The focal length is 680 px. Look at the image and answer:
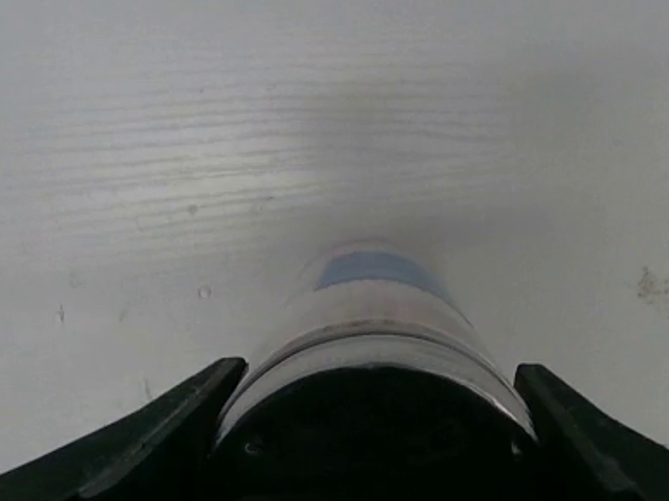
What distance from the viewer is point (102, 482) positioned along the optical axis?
83 millimetres

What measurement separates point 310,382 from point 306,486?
15mm

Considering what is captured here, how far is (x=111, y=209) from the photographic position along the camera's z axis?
0.239 metres

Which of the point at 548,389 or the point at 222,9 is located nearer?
the point at 548,389

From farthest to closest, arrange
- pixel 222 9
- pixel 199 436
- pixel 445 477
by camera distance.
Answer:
pixel 222 9 > pixel 199 436 > pixel 445 477

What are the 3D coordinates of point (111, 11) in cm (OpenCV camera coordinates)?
(-7.1, -7.7, 23.2)

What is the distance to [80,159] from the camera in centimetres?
23.8

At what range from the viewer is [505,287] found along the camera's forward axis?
0.241 metres

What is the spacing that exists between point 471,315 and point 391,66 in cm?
9.1

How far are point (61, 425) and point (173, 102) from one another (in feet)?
0.399

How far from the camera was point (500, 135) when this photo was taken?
0.769 feet

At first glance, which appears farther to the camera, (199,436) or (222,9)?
(222,9)

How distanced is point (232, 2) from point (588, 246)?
14.8cm

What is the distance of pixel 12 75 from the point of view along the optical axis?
235 millimetres

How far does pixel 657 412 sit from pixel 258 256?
0.534 ft

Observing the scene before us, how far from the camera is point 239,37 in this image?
23.2 cm

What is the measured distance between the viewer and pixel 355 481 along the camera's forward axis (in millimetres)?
95

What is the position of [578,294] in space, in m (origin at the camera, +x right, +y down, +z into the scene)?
(0.090, 0.016, 0.241)

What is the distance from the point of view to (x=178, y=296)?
9.55 inches

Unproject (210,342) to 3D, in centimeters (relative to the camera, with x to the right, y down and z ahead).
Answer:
(-4.4, 3.3, 24.5)

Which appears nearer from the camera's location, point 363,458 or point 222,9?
point 363,458

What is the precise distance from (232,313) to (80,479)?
159 millimetres

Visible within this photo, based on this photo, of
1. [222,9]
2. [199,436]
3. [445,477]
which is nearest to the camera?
[445,477]
